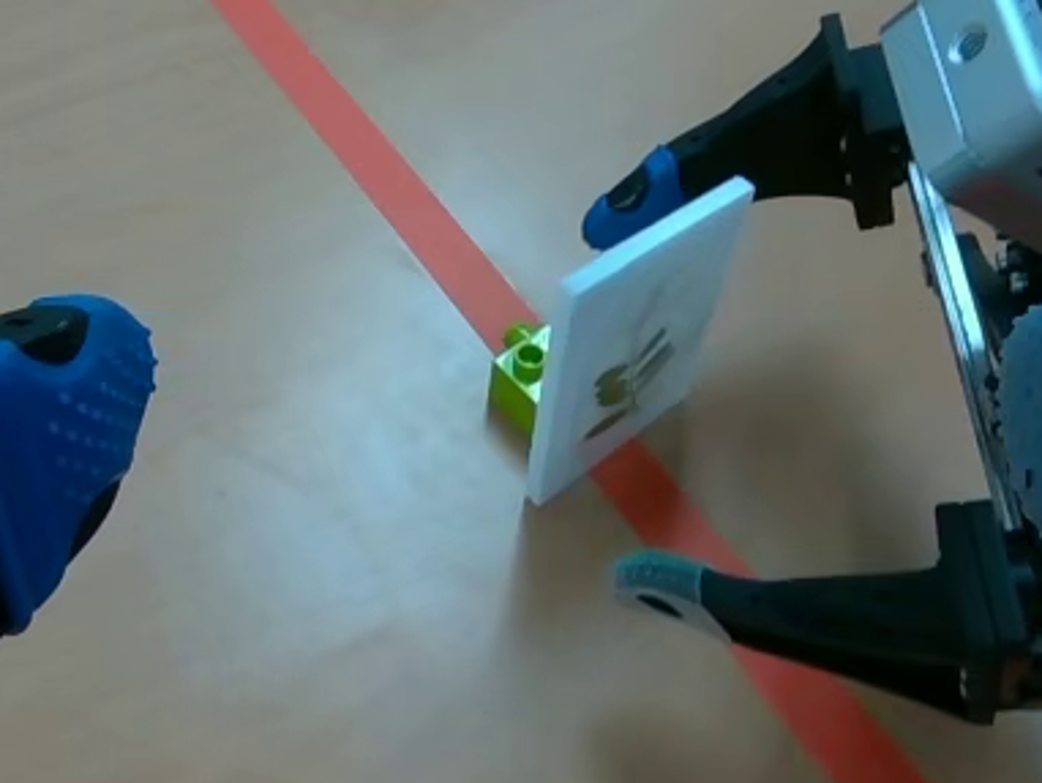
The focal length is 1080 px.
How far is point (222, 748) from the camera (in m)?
0.254
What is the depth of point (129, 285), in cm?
32.5
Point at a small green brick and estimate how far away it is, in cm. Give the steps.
Pixel: (516, 375)
Edge pixels: (508, 423), (525, 326)
Apparent size = √((525 - 508)² + (423 - 326)²) = 98 px
Physical size ≈ 2.8 cm
Distance from the camera = focal length × physical size / apparent size = 1080 × 2.8 / 98 = 30.9 cm
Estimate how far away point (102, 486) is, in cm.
10.4
